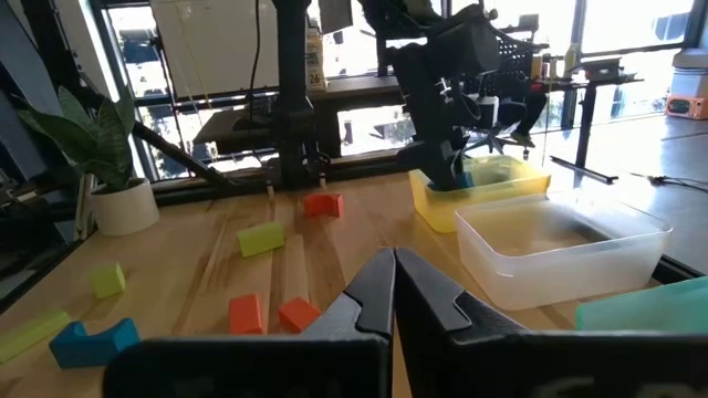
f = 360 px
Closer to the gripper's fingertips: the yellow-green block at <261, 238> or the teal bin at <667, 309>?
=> teal bin
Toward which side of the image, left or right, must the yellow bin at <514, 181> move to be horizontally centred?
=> left
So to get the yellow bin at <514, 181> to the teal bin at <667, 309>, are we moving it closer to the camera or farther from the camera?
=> closer
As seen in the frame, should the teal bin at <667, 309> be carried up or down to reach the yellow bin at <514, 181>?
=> up
